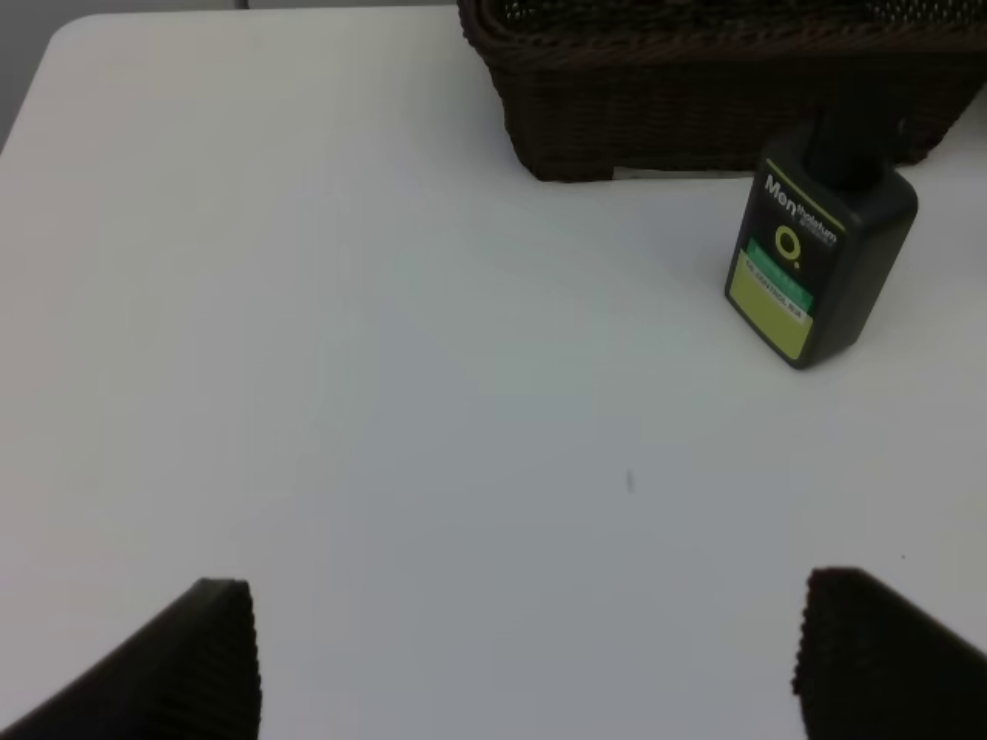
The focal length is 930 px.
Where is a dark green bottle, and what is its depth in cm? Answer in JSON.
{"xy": [818, 255], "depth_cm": 38.3}
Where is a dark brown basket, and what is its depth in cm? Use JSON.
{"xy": [679, 108], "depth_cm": 47.5}
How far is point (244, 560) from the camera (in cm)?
37.9
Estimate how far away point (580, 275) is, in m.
0.479
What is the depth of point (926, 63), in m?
0.451
